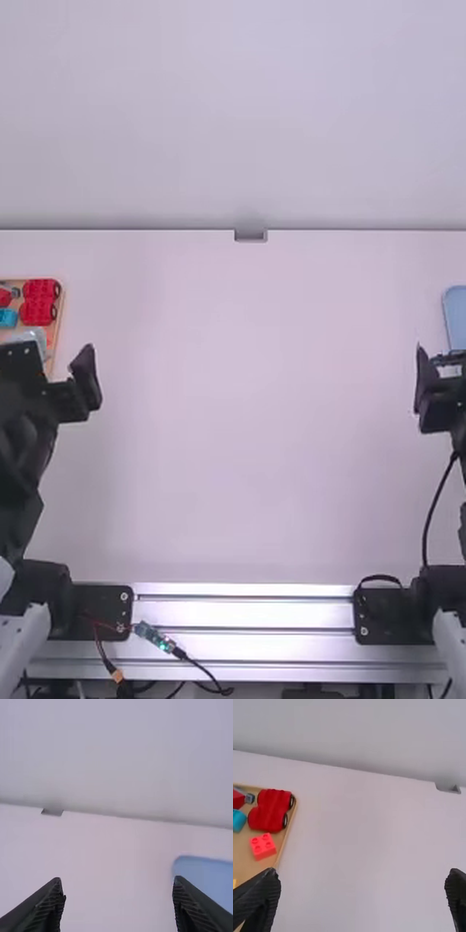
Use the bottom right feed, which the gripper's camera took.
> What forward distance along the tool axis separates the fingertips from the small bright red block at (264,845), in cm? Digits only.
20.0
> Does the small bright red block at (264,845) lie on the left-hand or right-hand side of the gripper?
left
